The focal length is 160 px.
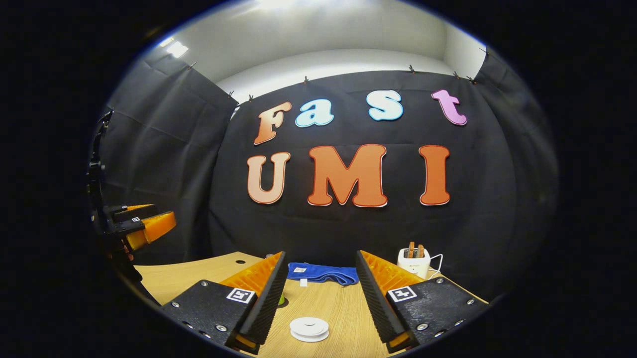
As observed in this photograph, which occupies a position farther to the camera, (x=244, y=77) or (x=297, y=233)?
(x=244, y=77)

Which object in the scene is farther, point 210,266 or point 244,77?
point 244,77

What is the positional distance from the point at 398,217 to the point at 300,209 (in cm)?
43.2

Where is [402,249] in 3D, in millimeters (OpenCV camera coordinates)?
(330, 302, 520)

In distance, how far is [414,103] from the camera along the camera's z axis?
2.080 ft

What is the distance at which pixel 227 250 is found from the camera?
0.793 m

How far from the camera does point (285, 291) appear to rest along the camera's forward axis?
1.405 ft

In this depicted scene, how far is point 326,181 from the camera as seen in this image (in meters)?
0.694

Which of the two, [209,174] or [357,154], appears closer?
[357,154]

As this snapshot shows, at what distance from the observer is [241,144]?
93.7 centimetres

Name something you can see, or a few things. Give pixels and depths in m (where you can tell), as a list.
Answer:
- low white round disc (309, 328)
- white toaster (414, 261): 0.371 m
- blue cloth (323, 273): 0.545 m
- table (343, 308)

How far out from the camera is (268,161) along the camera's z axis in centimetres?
82.4

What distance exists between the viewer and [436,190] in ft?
1.696

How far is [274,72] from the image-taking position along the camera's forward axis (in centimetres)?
112.0

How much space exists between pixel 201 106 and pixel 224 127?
12.07 inches

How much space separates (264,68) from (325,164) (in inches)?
57.82

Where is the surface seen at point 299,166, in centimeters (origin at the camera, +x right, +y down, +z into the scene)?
(-9.9, -9.4, 75.8)

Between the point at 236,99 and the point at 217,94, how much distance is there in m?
0.269
